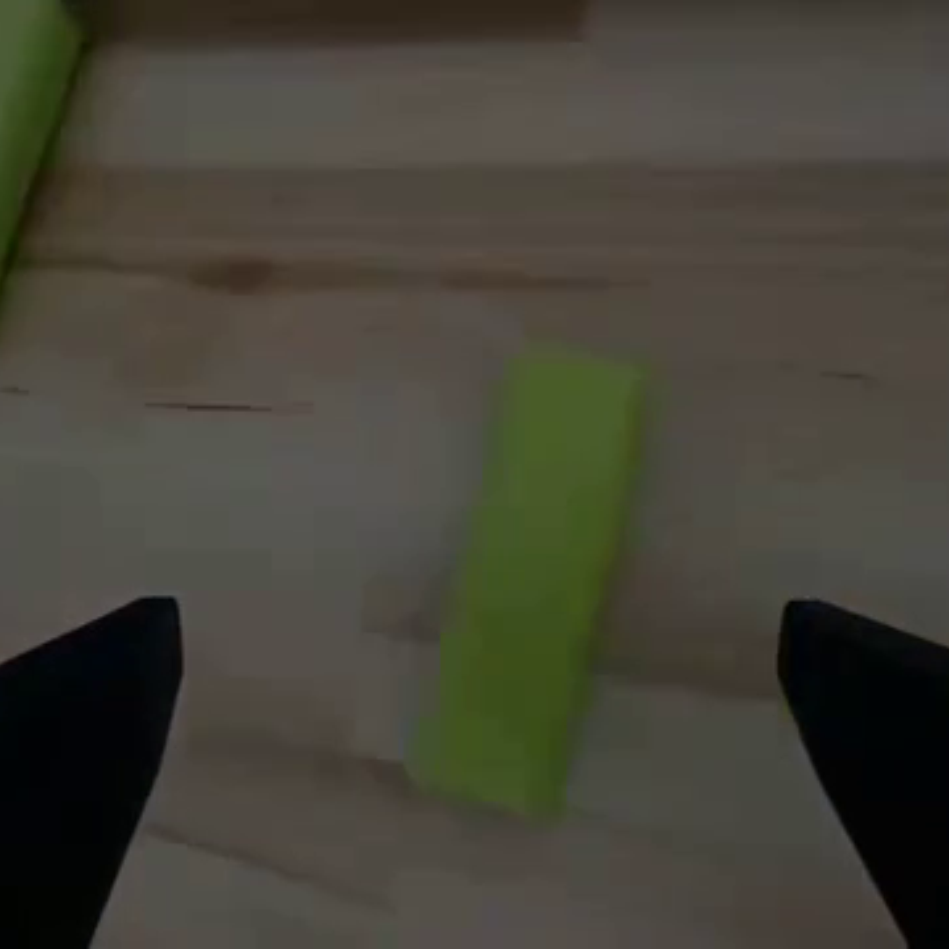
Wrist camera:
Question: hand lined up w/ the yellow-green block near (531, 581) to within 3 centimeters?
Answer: Yes.

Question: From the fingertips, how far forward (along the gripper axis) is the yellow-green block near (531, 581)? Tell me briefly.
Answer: Around 3.0 centimeters forward.

